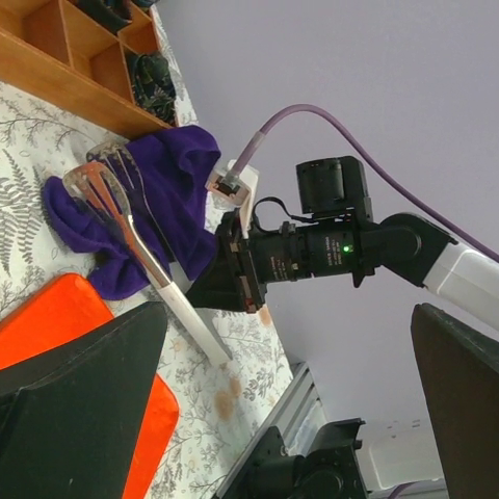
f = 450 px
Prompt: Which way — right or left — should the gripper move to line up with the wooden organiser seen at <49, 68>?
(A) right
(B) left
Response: (B) left

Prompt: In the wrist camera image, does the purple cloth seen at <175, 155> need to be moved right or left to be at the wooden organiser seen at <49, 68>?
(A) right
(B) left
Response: (B) left

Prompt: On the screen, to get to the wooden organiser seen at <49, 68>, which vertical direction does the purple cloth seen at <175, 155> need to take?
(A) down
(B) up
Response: (B) up

